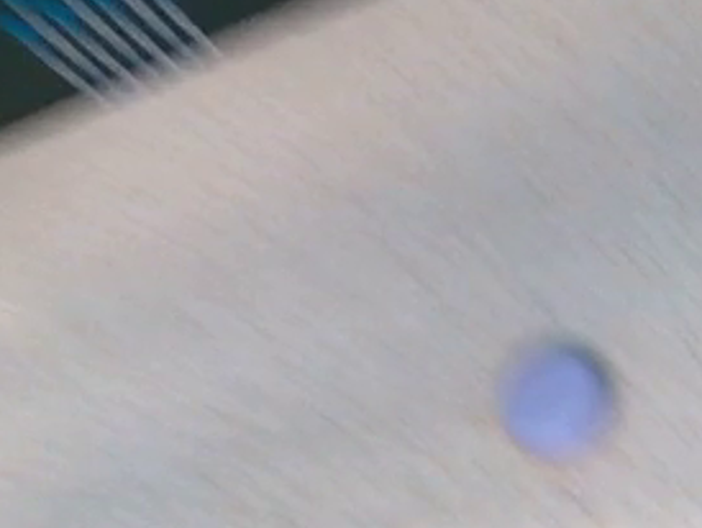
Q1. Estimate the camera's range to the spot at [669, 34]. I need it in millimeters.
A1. The range from the camera to the spot at [669, 34] is 523 millimeters.

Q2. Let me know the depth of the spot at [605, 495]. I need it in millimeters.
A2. Looking through the camera, the spot at [605, 495] is about 430 millimeters away.

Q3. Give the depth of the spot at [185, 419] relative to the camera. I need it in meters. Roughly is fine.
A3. Seen from the camera, the spot at [185, 419] lies at a depth of 0.57 meters.

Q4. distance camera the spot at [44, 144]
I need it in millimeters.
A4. Seen from the camera, the spot at [44, 144] lies at a depth of 775 millimeters.

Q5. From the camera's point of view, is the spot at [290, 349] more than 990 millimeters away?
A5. No.

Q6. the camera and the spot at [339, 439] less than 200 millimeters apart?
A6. No.

